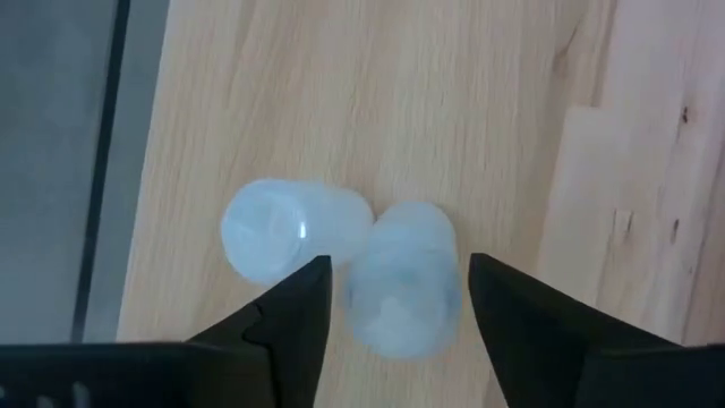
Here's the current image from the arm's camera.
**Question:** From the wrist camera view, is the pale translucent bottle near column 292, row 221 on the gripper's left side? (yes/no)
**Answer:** yes

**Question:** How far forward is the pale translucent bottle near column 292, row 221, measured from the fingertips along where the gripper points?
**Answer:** Around 1.2 centimetres forward.

